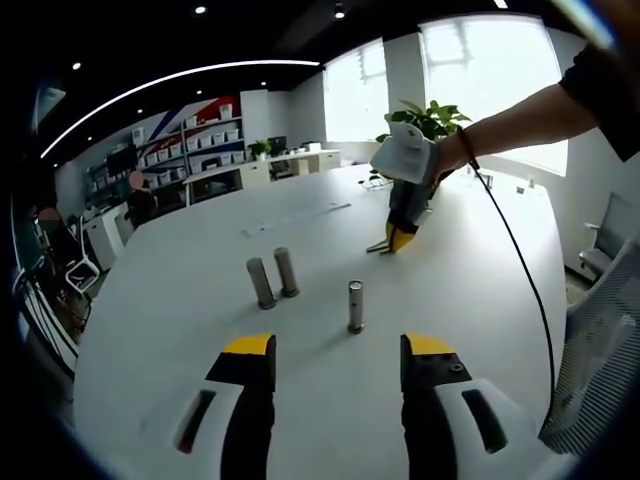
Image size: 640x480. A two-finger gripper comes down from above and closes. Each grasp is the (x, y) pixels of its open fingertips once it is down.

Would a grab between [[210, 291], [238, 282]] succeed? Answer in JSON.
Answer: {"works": false, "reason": "misses"}

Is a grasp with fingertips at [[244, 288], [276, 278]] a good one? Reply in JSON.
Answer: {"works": true}

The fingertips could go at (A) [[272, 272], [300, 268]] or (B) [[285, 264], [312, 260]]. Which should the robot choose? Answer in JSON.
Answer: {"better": "A", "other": "finger_hits_object"}

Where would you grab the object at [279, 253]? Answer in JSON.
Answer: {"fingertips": [[270, 275], [301, 268]]}

